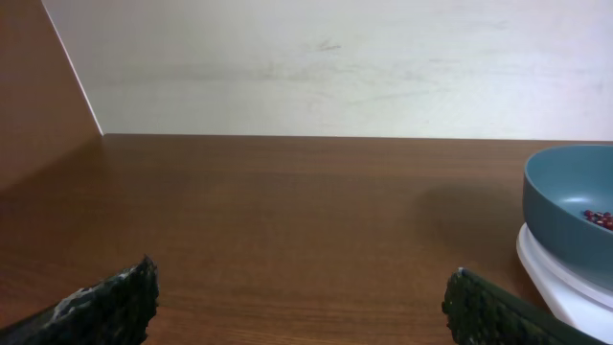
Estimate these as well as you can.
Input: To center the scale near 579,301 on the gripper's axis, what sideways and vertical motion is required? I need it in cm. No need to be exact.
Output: Move the gripper 22cm to the right and 13cm down.
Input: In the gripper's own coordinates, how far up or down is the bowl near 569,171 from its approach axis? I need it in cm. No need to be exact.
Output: The up/down move of the end effector in its own frame that lines it up with the bowl near 569,171 is 7cm down.
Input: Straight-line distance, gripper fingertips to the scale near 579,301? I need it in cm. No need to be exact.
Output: approx 28cm
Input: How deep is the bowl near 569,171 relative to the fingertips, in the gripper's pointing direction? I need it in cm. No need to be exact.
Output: 22cm from the fingertips.
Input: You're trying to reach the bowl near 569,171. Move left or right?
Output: The bowl near 569,171? right.
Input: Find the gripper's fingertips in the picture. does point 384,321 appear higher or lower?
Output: Point 384,321 is lower in the picture.
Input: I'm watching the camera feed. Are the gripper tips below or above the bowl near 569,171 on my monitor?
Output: The gripper tips appear below the bowl near 569,171 in the shot.
